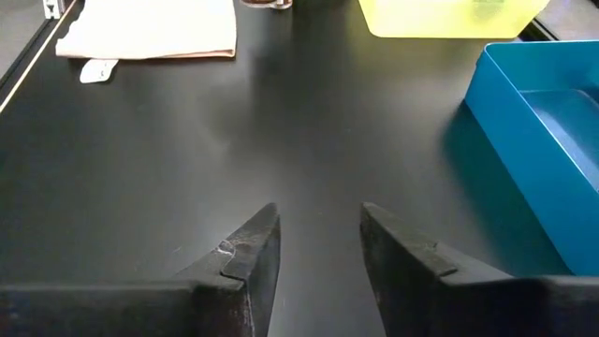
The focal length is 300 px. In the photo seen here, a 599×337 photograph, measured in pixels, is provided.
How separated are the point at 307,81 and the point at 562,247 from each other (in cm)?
30.8

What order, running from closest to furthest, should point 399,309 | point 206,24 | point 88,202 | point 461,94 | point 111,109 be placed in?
point 399,309, point 88,202, point 111,109, point 461,94, point 206,24

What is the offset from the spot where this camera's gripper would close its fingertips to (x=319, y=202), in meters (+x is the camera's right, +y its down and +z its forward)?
(0.009, 0.014, 0.178)

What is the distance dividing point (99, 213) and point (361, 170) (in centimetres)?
24.8

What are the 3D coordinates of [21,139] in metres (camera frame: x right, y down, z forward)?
(-0.291, -0.030, 0.318)

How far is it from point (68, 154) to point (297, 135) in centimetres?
23.4

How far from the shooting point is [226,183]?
0.295 metres

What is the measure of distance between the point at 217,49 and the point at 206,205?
0.235 m

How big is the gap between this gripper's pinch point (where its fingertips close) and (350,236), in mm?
168

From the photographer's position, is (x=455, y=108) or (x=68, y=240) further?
(x=455, y=108)

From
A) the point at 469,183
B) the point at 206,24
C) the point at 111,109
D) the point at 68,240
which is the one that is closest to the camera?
the point at 68,240

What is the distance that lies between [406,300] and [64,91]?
17.33 inches

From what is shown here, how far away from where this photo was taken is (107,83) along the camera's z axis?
14.72 inches

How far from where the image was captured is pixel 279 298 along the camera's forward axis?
0.235 m

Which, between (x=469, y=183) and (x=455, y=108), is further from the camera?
(x=455, y=108)

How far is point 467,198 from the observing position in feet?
0.969

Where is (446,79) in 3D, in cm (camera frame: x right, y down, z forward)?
(19.7, -11.8, 40.5)

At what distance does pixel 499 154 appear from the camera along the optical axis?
326 mm

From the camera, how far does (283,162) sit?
1.025 ft

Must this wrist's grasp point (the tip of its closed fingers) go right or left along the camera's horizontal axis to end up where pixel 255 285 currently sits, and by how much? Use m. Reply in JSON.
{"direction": "left", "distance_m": 0.020}

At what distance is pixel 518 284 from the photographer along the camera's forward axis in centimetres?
4.1

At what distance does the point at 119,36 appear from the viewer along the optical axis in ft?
1.350

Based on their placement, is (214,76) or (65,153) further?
(214,76)

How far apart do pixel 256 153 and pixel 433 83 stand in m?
0.252

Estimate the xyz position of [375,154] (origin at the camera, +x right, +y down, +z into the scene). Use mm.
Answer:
(81, -14, 323)

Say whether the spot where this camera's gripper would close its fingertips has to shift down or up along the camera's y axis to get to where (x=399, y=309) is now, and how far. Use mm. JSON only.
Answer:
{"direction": "down", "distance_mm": 17}

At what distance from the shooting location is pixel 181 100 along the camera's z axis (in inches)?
14.20
